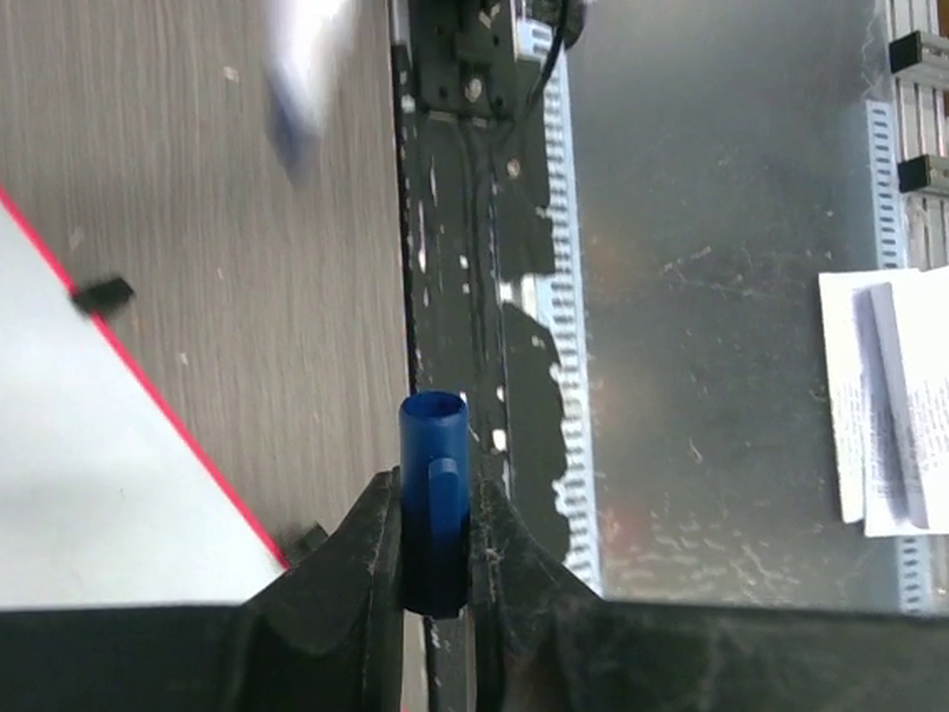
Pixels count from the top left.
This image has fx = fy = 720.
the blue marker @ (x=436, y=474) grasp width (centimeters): 1.1
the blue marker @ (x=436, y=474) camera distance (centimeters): 11.3
